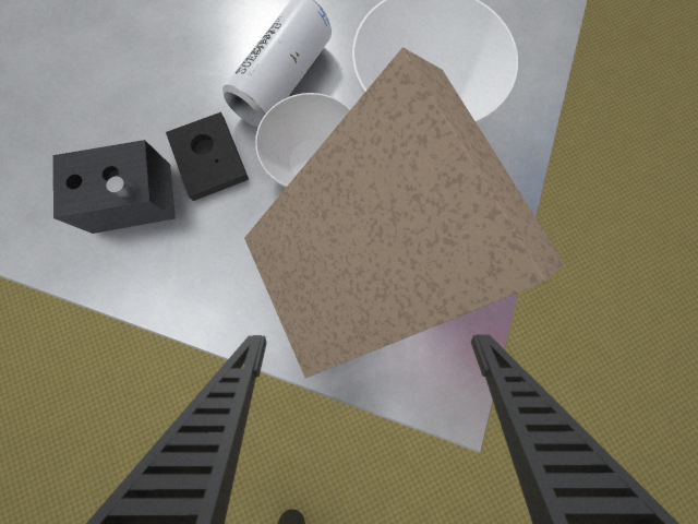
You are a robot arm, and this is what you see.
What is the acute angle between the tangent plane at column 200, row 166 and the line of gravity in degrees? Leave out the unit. 90
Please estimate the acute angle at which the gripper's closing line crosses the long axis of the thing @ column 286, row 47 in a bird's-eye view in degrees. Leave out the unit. 59
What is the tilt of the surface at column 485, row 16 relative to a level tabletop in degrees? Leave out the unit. 80
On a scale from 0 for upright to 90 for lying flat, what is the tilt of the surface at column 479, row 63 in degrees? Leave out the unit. 28
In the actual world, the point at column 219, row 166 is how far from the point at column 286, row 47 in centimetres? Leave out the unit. 13
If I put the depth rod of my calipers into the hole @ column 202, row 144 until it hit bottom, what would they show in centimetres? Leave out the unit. 1
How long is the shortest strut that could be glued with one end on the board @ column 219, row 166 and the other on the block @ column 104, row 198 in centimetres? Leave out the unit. 1
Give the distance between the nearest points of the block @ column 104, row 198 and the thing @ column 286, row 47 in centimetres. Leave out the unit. 9
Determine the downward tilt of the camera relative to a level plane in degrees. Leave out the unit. 78
